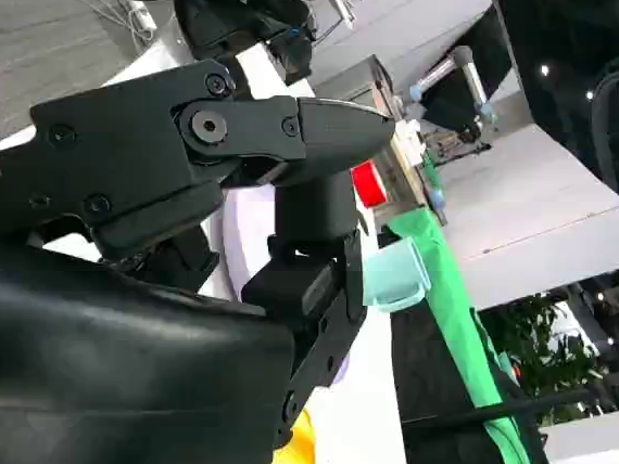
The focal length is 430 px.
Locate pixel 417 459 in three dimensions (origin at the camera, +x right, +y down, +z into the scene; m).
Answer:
(0.197, 0.416, 0.768)

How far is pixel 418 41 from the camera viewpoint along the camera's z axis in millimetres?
2876

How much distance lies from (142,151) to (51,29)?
61.44 inches

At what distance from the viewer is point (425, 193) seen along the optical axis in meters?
2.191

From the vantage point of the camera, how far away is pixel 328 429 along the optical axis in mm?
357

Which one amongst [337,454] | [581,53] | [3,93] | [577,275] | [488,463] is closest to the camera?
[337,454]

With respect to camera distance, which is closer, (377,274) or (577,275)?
(377,274)

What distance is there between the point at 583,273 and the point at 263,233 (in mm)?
2892

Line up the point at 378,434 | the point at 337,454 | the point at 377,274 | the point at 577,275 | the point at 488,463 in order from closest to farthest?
the point at 337,454, the point at 378,434, the point at 377,274, the point at 488,463, the point at 577,275

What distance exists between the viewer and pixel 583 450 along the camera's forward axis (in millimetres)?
1933

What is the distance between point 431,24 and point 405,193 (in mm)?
1473

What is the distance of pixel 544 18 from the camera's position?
11.358 ft

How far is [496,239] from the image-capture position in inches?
104.93

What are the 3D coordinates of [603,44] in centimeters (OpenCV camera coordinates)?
(237.6, -152.0, 350.2)

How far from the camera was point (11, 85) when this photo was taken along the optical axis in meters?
1.089

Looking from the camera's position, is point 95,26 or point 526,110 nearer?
point 95,26

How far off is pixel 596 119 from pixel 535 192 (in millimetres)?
1505

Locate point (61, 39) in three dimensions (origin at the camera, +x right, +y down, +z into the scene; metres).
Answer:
(-0.771, -0.601, 1.303)

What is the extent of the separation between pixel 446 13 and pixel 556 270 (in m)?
1.790

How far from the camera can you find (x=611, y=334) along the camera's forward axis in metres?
4.641

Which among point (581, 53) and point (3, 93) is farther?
point (581, 53)

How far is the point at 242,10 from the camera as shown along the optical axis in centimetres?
32.4

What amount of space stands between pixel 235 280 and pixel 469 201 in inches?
118.08
